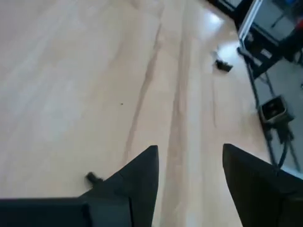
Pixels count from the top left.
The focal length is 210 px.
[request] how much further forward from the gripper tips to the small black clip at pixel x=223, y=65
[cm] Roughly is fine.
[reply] 32 cm
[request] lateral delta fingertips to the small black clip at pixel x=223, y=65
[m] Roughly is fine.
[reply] 0.09 m to the right
